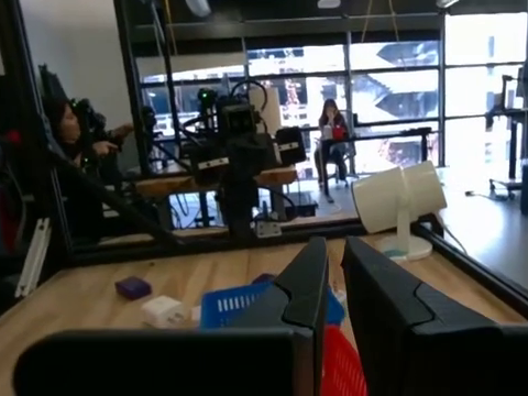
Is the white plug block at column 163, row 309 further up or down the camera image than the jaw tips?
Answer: down
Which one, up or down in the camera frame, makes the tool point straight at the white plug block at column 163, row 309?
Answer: down
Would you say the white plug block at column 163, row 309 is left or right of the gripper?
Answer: left
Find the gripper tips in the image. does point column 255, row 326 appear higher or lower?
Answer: lower
